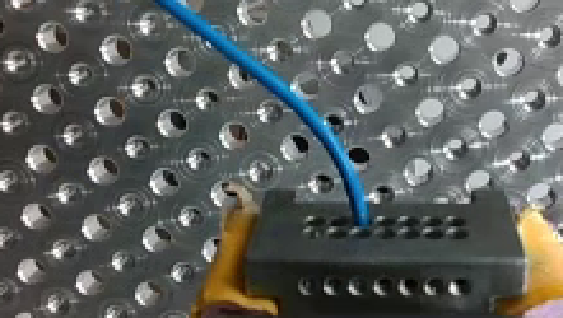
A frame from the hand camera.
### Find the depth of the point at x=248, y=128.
Around 24.6 cm

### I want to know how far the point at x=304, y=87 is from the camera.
Around 24.0 cm

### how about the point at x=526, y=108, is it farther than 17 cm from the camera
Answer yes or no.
Yes

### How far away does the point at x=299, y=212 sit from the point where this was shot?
Around 12.3 cm

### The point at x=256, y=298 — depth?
Around 11.5 cm

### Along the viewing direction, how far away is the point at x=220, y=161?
Around 25.1 cm

